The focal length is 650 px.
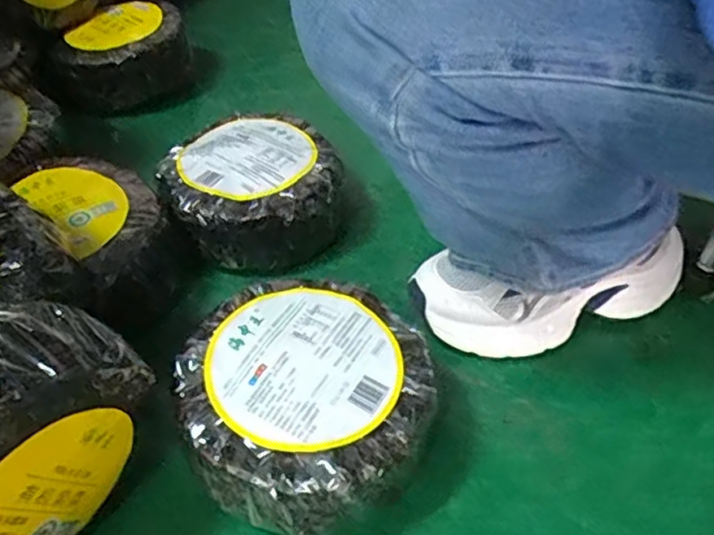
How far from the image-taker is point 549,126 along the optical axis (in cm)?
36.0

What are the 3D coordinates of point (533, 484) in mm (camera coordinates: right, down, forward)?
(142, 177, 546)

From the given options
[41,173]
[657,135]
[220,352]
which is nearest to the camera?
[657,135]

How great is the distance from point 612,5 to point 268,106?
688 mm

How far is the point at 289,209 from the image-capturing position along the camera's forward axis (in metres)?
0.66

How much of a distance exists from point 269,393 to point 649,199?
1.143 ft

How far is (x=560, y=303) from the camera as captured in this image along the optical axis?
0.63 m

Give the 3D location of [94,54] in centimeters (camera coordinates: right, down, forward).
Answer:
(-36.3, -29.4, 86.0)

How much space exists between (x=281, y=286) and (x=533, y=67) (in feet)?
1.02

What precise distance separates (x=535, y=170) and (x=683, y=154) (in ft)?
0.27

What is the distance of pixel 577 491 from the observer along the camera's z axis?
54.5 centimetres

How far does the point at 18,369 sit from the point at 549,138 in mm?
337

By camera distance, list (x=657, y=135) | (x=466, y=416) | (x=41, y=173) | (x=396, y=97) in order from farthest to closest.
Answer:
1. (x=41, y=173)
2. (x=466, y=416)
3. (x=657, y=135)
4. (x=396, y=97)

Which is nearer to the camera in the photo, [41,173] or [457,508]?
[457,508]

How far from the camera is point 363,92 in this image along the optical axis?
0.35 metres

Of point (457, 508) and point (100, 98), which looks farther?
point (100, 98)

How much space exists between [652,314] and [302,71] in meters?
0.62

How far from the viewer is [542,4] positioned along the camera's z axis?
0.32 metres

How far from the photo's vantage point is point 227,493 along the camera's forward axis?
1.553ft

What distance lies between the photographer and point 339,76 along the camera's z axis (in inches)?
13.76

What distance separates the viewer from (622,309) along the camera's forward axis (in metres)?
0.65

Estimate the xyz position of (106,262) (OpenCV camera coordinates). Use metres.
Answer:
(-0.233, -0.005, 0.585)

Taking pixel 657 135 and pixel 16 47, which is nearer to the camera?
pixel 657 135
